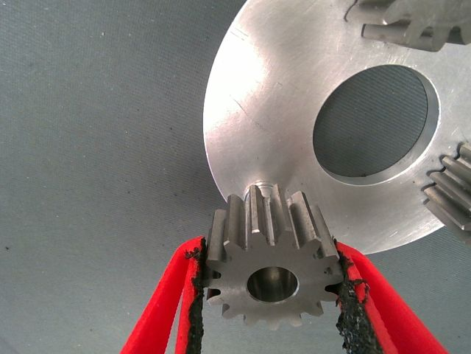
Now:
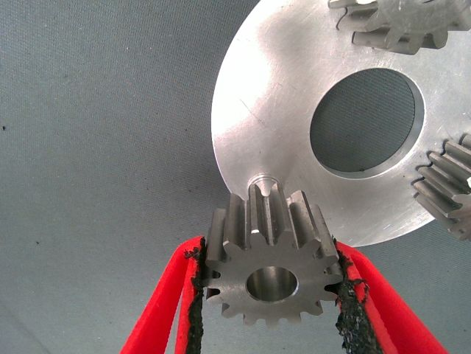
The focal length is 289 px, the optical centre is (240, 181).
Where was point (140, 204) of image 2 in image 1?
[121, 209]
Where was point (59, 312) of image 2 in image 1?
[34, 319]
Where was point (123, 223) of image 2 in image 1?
[102, 228]
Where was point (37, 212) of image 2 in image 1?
[5, 216]
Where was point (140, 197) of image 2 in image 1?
[120, 201]
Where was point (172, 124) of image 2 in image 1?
[155, 122]
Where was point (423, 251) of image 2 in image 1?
[423, 260]
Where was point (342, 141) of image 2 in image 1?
[344, 144]
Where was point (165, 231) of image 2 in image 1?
[148, 237]
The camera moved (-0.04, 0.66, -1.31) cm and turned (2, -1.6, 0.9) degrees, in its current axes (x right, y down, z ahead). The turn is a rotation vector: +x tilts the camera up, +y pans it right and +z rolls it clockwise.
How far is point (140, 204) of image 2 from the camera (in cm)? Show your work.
Match in image 1: (121, 209)
Lens distortion: small
Without the rotation = (121, 209) rotated by (-2, 1.6, -0.9) degrees = (130, 221)
Parallax in y = 221 - 204 = 17 px
Pixels from centre = 221 - 181 = 40 px
Depth = (focal length * move down - pixels from centre * move ahead) / parallax = (289 * 0.66 - 40 * (-1.31)) / 17 = (190.74 - (-52.4)) / 17 = 243.14 / 17 = 14.3 cm
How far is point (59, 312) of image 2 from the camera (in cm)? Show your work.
Match in image 1: (34, 319)
Lens distortion: small
Without the rotation = (34, 319) rotated by (-2, 1.6, -0.9) degrees = (45, 332)
Parallax in y = 332 - 312 = 20 px
Pixels from centre = 332 - 181 = 151 px
Depth = (focal length * move down - pixels from centre * move ahead) / parallax = (289 * 0.66 - 151 * (-1.31)) / 20 = (190.74 - (-197.81)) / 20 = 388.55 / 20 = 19.4 cm
